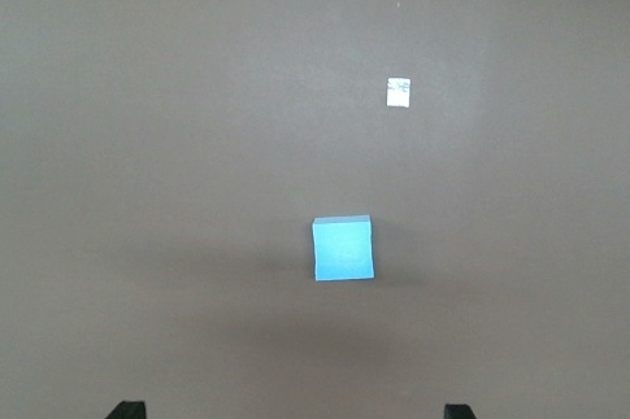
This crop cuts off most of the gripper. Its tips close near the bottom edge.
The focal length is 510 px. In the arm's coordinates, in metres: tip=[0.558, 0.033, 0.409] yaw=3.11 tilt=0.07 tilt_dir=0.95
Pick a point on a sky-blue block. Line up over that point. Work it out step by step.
Sky-blue block: pixel (343, 253)
Spot straight below the gripper: (333, 231)
Offset right in the picture ≈ 0.011 m
Offset up in the picture ≈ -0.024 m
Picture right, in the arm's axes = (cos(yaw), sin(yaw)) = (cos(3.11), sin(3.11)) = (-1.000, 0.032)
Picture up, in the arm's axes = (-sin(yaw), cos(yaw)) = (-0.032, -1.000)
Move = offset right · picture right + offset up · picture up = 0.011 · (-1.000, 0.032) + (-0.024) · (-0.032, -1.000) = (-0.010, 0.024) m
Goal = tip + move = (0.558, 0.033) + (-0.010, 0.024) = (0.548, 0.057) m
Distance to move = √((-0.010)² + 0.024²) = 0.026 m
Lined up before moving (within 0.02 m)? 0.026 ≥ 0.02, so no
